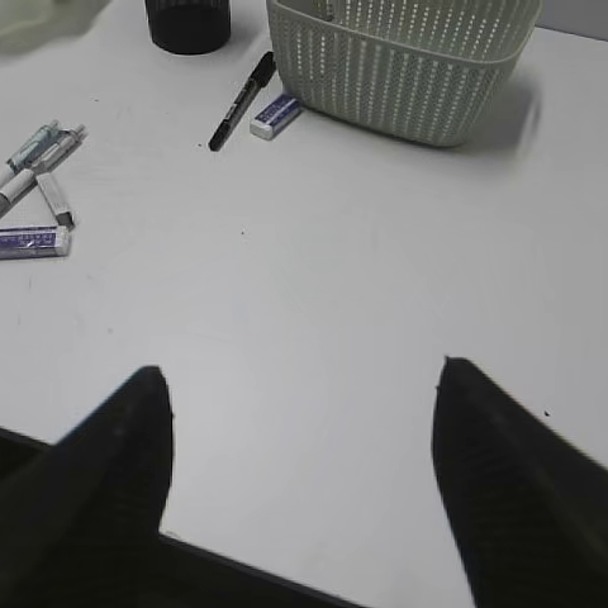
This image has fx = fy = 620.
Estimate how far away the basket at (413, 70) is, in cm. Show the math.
Real span ≈ 18.5 cm
Edges: (280, 73), (509, 73)
Span in the image = 509 - 280 = 229 px
Depth = focal length * real span / span in the image = 620 * 18.5 / 229 = 50.1 cm
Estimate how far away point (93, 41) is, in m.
0.588
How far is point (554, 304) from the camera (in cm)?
42.3
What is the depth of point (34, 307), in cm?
40.4
